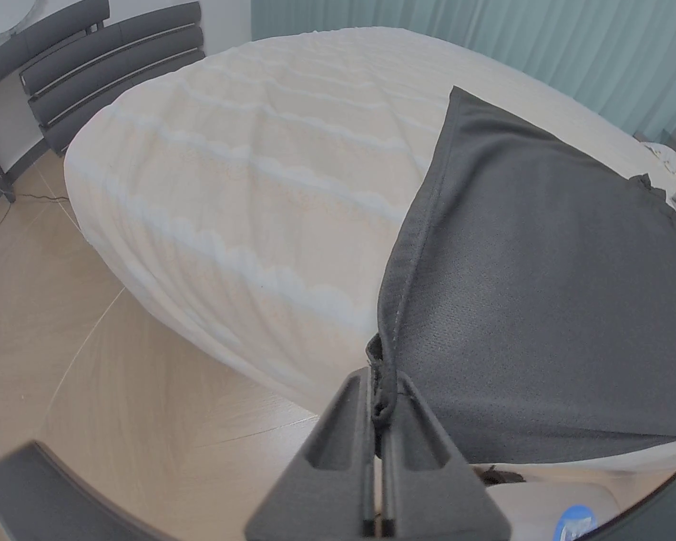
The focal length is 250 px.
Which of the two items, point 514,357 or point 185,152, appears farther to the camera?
point 185,152

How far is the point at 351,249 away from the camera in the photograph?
146 mm

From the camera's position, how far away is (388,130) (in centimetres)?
21.5

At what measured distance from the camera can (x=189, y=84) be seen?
0.804ft

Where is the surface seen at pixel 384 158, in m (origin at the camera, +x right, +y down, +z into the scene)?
(0.037, -0.094, 0.191)

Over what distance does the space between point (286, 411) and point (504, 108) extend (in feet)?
2.32

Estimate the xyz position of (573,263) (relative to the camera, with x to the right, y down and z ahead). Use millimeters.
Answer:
(167, -1, 130)

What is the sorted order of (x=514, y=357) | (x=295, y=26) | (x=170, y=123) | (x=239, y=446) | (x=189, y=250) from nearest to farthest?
(x=514, y=357) → (x=189, y=250) → (x=170, y=123) → (x=239, y=446) → (x=295, y=26)

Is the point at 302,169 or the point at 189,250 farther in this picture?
the point at 302,169

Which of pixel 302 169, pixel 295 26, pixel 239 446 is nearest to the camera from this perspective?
pixel 302 169

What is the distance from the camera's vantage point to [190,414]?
0.44 m

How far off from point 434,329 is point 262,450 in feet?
1.59

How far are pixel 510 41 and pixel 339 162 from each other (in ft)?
5.44

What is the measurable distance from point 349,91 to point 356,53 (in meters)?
0.26

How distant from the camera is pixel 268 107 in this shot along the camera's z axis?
225mm

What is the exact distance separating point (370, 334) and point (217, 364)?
0.49 metres

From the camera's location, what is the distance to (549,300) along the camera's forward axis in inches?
4.64

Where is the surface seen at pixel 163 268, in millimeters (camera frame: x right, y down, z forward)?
(-132, 0, 170)

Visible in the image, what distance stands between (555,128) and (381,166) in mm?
449

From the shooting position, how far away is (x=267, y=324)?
146 mm

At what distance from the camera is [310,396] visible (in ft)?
0.63

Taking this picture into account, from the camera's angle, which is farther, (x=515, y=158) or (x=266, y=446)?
(x=266, y=446)

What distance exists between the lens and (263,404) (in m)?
0.47
